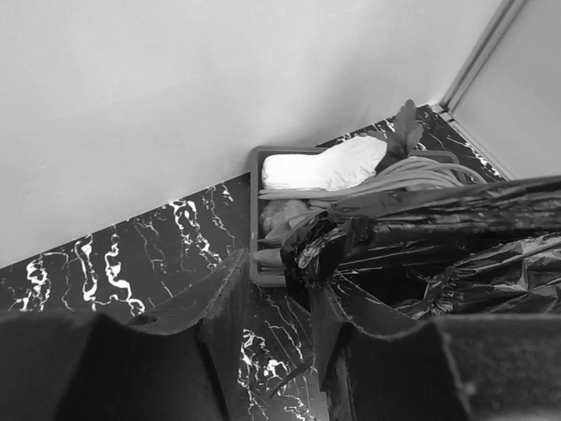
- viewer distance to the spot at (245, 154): 0.599 metres
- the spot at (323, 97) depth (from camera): 0.582 metres
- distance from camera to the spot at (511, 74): 0.666 metres
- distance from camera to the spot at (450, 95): 0.783 metres
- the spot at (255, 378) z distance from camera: 0.466 metres
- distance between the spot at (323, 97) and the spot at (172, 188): 0.298 metres
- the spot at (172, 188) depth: 0.570 metres
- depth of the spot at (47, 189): 0.445 metres
